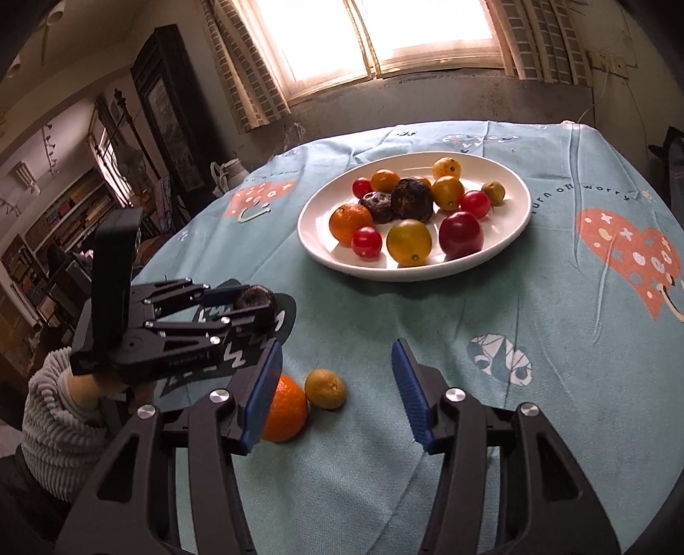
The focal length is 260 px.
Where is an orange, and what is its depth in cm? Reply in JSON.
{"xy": [288, 411], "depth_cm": 13.8}
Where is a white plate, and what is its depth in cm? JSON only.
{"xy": [507, 220], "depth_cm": 21.4}
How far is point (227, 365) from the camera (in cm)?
21.3
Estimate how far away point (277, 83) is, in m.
0.974
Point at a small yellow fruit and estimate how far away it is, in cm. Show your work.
Pixel: (324, 388)
Edge pixels: (304, 382), (346, 396)
Apparent size = √((346 − 304)² + (396 − 382)²) = 44 px
True size ≈ 2.7 cm
Distance = focal length × true size / apparent size = 260 × 2.7 / 44 = 16.0 cm
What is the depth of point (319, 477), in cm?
12.2
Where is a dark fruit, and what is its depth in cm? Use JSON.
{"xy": [411, 199], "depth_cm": 24.3}
